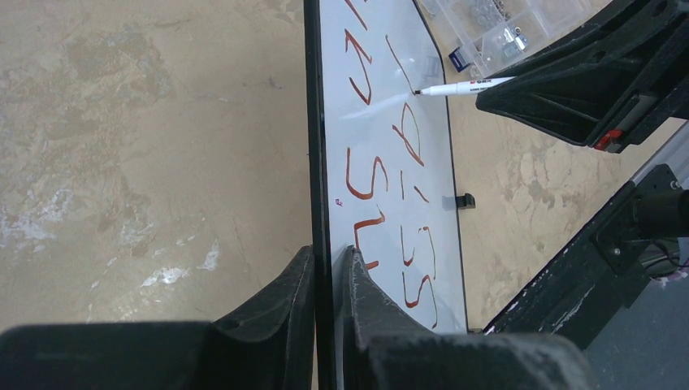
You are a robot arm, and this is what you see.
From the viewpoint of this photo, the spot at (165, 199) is 32.4 cm away.
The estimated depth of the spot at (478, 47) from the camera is 44.6 cm.
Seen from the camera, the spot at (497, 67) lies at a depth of 46.0 cm.
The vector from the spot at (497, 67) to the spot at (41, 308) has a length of 55.1 cm.
